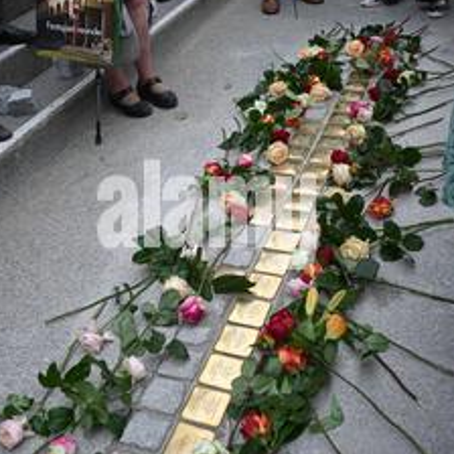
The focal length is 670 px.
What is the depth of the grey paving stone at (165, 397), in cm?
193.7
